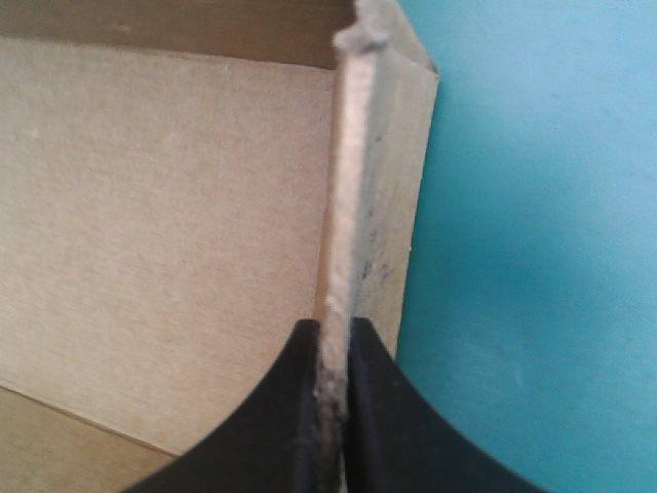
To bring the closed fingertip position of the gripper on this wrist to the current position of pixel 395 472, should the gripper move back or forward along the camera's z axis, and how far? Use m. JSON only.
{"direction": "back", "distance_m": 0.059}

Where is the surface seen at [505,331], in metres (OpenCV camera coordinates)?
(0.062, 0.038, 0.177)

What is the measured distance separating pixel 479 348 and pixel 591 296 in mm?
41

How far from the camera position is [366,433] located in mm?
75

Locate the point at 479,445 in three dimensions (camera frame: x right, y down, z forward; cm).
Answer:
(5.6, 8.1, 18.7)

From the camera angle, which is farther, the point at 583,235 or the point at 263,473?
the point at 583,235

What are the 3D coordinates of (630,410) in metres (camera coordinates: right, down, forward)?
(0.099, 0.061, 0.167)

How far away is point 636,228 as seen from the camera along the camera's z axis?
158mm

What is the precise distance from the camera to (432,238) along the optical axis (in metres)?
0.182

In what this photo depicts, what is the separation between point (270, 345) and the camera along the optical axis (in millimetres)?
208

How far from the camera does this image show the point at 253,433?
73mm

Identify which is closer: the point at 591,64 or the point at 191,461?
the point at 191,461

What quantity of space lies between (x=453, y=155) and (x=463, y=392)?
0.086 metres

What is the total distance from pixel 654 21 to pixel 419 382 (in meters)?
0.140

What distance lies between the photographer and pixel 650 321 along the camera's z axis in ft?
0.528

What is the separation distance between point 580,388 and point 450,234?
2.61 inches

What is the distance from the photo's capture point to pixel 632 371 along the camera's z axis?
16.5 cm

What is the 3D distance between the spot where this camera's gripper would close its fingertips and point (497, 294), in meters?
0.079

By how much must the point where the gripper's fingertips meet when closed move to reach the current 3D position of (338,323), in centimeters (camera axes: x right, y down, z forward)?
(0.1, -1.3, -2.5)

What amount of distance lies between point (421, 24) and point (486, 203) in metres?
0.065

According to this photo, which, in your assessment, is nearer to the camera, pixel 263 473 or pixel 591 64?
pixel 263 473

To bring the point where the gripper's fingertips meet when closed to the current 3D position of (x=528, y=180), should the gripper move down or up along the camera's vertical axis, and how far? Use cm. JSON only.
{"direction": "up", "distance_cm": 4.6}

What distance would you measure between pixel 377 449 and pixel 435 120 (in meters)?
0.128

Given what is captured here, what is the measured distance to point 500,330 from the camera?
7.01 inches

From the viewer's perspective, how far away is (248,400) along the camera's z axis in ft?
0.274
